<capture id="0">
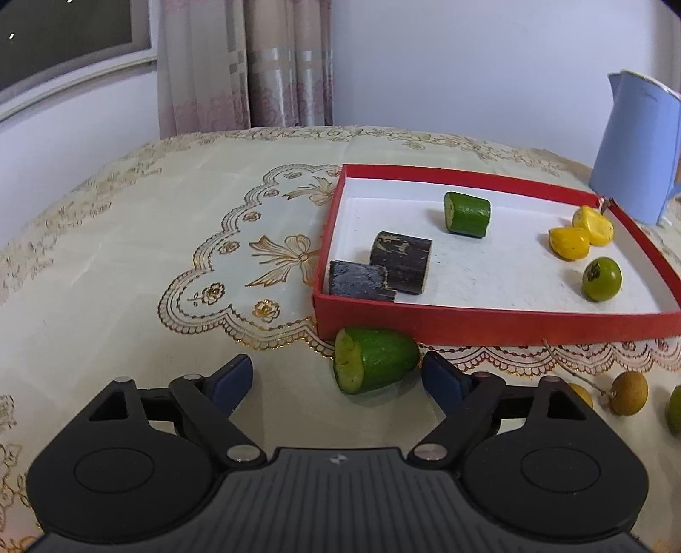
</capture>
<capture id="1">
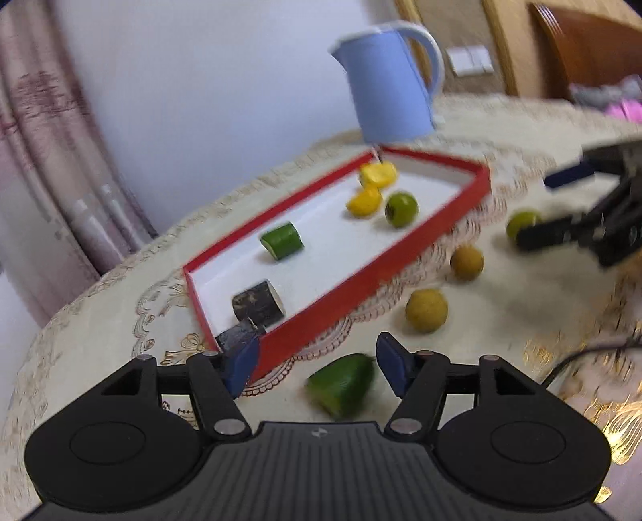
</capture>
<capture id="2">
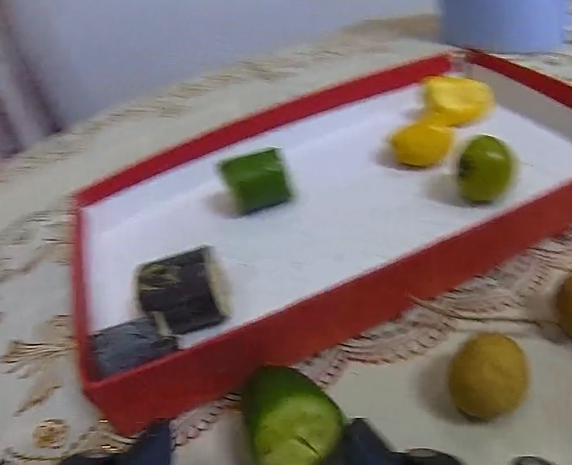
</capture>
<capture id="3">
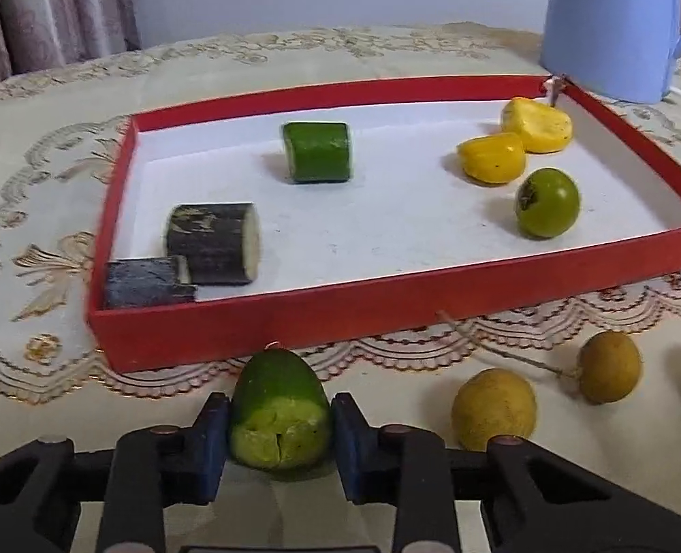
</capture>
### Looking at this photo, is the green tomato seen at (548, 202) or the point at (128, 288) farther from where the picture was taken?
the green tomato seen at (548, 202)

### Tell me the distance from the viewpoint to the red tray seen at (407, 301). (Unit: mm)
188 millimeters

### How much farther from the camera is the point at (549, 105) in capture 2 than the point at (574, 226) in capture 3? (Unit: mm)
43 millimeters

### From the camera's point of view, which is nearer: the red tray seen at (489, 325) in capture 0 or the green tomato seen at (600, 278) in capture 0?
the red tray

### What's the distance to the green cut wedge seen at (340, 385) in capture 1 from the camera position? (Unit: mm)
157 millimeters

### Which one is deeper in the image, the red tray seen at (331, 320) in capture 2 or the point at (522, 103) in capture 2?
the point at (522, 103) in capture 2

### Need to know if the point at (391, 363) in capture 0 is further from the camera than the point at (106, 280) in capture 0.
no

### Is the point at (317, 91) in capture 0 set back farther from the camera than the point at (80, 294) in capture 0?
yes

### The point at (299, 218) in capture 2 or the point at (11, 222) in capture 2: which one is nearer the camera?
the point at (299, 218) in capture 2

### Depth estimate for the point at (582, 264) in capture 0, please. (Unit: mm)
225 millimeters

